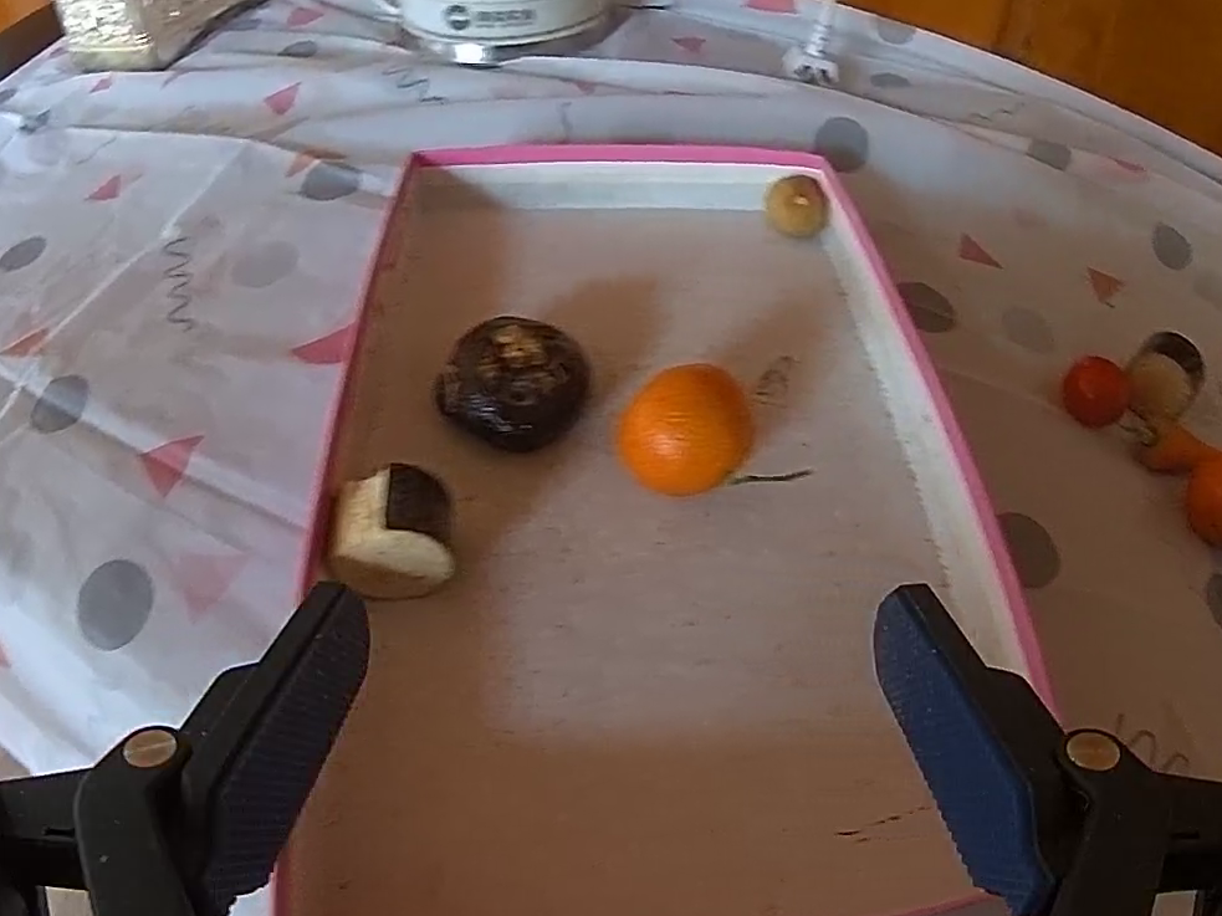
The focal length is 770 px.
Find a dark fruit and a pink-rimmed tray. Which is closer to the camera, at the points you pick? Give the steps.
Dark fruit: pixel (512, 382), depth ≈ 23.1 cm
Pink-rimmed tray: pixel (629, 741), depth ≈ 18.1 cm
Depths: 18.1 < 23.1
Closer to the camera: pink-rimmed tray
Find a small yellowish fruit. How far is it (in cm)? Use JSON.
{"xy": [796, 201], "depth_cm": 31.6}
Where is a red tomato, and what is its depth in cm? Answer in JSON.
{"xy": [1093, 387], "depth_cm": 26.4}
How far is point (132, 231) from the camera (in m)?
0.324
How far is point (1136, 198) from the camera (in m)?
0.374
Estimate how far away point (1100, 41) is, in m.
0.433
